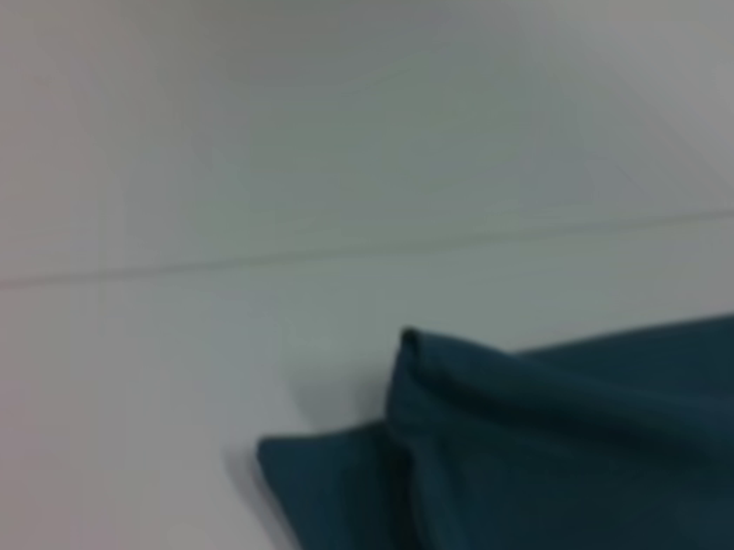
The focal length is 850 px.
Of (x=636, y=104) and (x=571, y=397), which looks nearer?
(x=571, y=397)

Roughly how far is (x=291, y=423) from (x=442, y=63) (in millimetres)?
378

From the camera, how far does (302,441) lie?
318 mm

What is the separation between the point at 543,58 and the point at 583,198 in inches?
8.08

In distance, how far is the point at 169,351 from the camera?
1.145 ft

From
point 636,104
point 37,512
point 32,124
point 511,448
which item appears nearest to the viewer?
point 37,512

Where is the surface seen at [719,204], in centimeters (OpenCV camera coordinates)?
(20.1, -4.1, 50.3)

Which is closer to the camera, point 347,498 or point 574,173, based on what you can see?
point 347,498

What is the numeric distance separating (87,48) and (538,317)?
0.37m

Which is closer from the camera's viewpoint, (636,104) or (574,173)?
(574,173)

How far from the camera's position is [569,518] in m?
0.30

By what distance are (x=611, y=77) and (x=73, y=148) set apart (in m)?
0.39

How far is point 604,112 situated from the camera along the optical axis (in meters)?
0.59

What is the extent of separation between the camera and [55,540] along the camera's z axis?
0.893 feet

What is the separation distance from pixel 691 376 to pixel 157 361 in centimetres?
22.4

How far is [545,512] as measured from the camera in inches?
11.95

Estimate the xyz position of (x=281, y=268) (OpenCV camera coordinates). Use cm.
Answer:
(-4.1, -0.3, 40.5)

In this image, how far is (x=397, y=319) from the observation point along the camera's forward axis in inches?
15.10

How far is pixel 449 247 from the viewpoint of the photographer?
43.6 centimetres

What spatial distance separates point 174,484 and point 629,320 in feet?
0.73

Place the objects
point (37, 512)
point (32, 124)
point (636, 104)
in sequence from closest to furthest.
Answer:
point (37, 512), point (32, 124), point (636, 104)

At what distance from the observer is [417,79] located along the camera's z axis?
601 mm

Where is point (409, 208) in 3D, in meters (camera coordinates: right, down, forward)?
(0.023, -0.036, 0.461)
